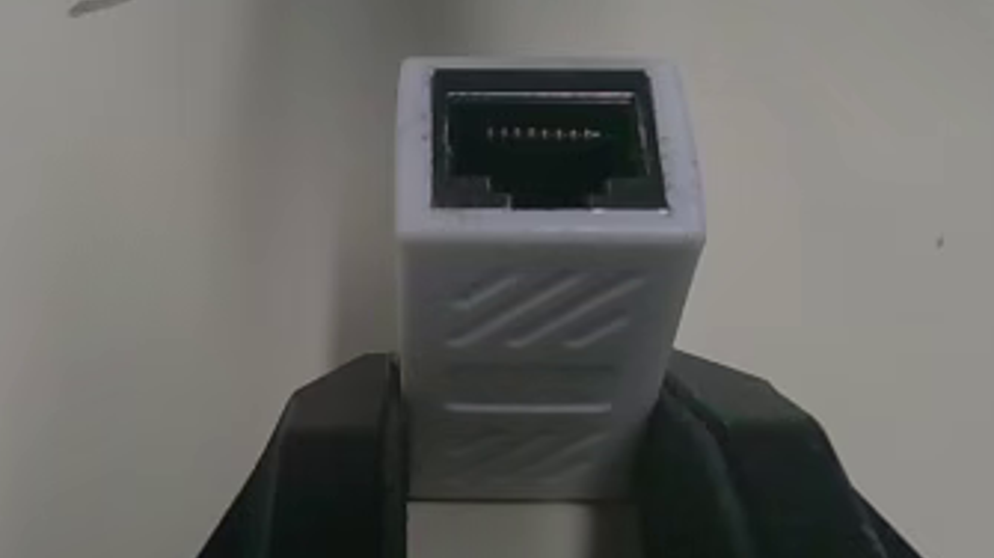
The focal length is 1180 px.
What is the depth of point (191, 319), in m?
0.116
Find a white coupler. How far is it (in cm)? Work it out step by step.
Position in the image: (541, 262)
Endpoints: (402, 280), (689, 280)
Apparent span = 689 - 402 = 287 px
True span: about 1.9 cm
Distance = focal length * true span / apparent span = 1180 * 1.9 / 287 = 7.8 cm
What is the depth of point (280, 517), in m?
0.071
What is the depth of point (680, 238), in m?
0.075
